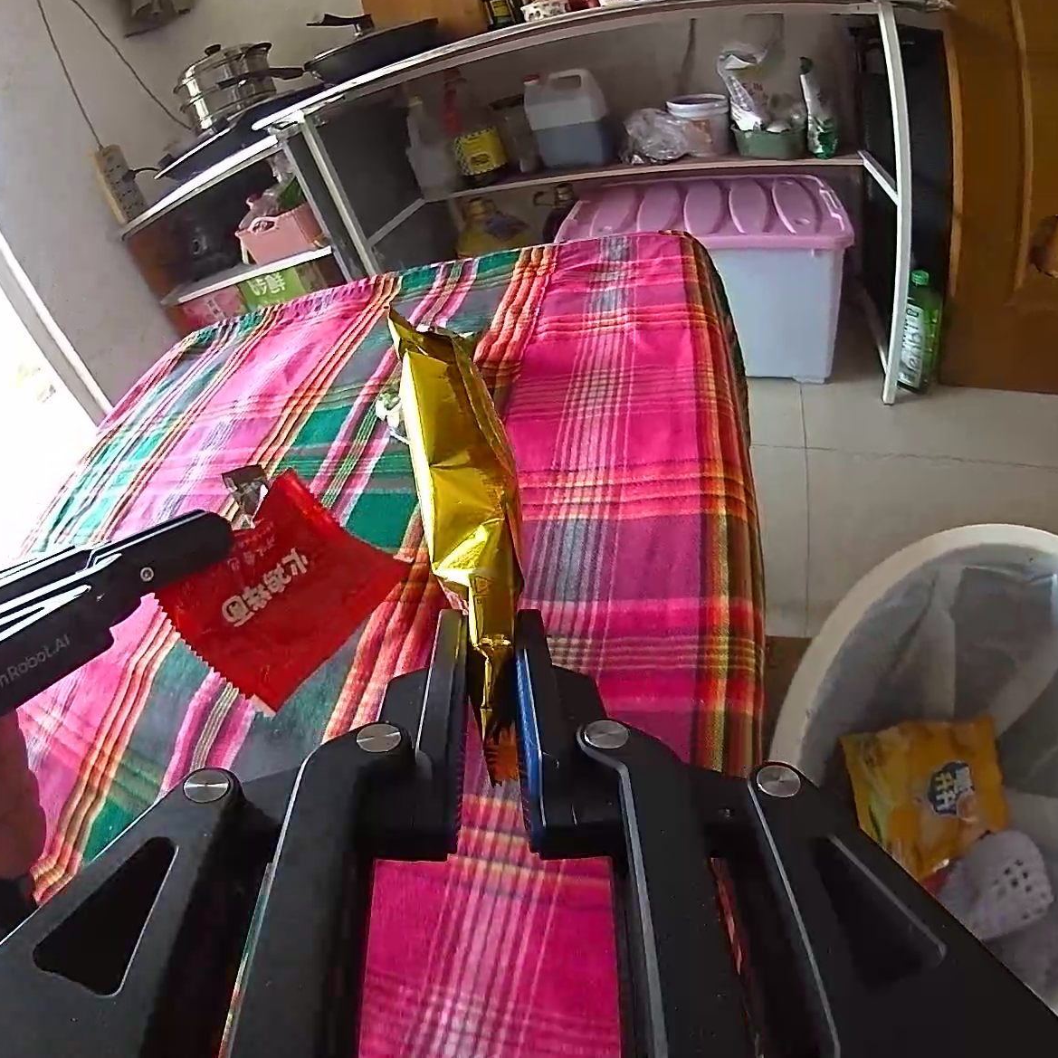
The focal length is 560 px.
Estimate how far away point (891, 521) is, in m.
0.69
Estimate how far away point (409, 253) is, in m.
1.20
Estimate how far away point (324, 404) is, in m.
0.36
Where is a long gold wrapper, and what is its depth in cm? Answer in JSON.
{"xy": [464, 498], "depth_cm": 12.6}
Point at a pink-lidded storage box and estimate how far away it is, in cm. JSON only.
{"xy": [758, 215], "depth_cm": 78.9}
